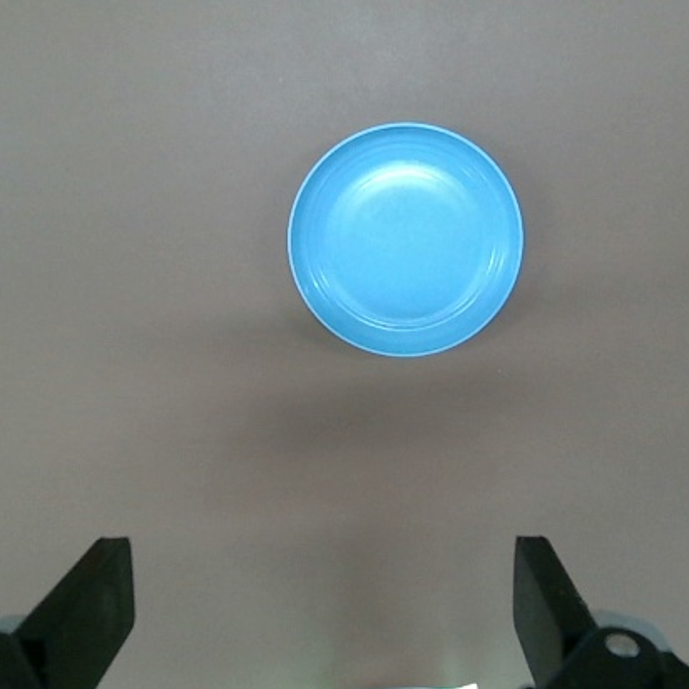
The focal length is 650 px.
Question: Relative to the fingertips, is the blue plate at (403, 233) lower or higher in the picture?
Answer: higher

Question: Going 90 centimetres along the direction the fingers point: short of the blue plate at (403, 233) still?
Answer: no

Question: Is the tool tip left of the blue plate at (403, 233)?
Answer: yes

